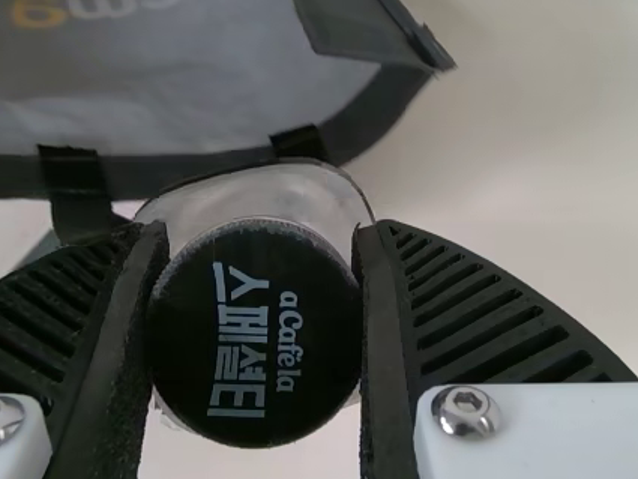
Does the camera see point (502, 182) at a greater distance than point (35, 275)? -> yes
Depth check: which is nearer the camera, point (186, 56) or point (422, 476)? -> point (422, 476)
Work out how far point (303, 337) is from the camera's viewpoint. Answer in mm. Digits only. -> 101
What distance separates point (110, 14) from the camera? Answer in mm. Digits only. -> 390
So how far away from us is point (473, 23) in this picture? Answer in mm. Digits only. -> 408
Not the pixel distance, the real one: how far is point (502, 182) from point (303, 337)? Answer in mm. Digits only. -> 312
